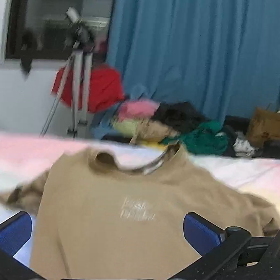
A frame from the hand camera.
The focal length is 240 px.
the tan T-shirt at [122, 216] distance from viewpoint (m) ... 0.4
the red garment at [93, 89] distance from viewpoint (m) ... 1.3
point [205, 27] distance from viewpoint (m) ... 1.6
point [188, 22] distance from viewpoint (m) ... 1.6
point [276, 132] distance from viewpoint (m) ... 1.6
